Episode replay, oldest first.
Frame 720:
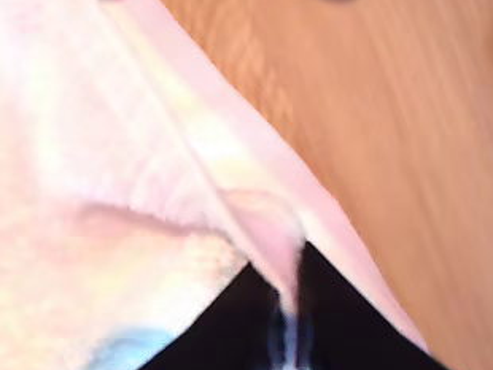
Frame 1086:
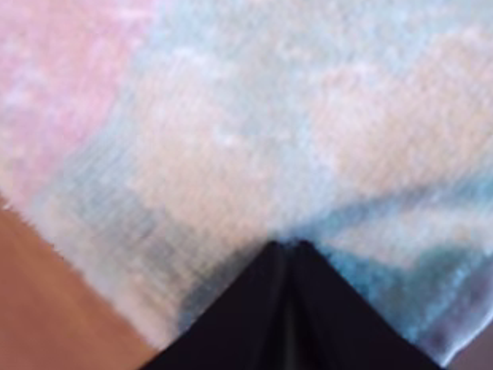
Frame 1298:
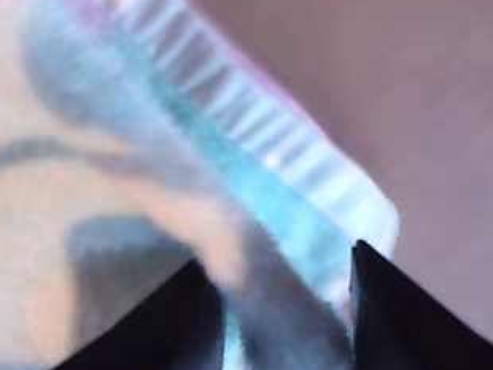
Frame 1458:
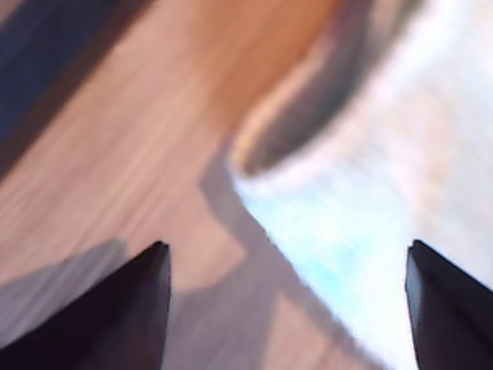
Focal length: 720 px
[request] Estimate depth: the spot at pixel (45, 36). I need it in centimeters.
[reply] Roughly 14.4 cm.
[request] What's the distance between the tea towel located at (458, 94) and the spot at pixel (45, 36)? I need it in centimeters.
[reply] Somewhere around 10.5 cm.
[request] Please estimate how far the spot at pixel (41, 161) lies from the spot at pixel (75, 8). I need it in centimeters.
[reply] Roughly 3.2 cm.
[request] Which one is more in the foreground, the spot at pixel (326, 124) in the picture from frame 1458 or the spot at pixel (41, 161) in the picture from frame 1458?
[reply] The closer one is the spot at pixel (41, 161) in the picture from frame 1458.
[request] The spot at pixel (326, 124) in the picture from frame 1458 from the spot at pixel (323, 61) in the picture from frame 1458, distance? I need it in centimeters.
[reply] Close to 1.6 cm.
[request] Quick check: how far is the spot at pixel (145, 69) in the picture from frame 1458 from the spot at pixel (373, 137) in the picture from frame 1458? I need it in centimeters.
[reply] Best guess: 6.0 cm.
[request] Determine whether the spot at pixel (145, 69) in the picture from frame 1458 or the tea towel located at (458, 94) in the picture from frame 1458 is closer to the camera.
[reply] Looks like the spot at pixel (145, 69) in the picture from frame 1458.
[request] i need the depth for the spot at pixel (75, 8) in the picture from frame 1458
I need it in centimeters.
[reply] Looks like 14.6 cm.
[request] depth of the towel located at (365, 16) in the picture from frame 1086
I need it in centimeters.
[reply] It's roughly 12.3 cm from the lens.
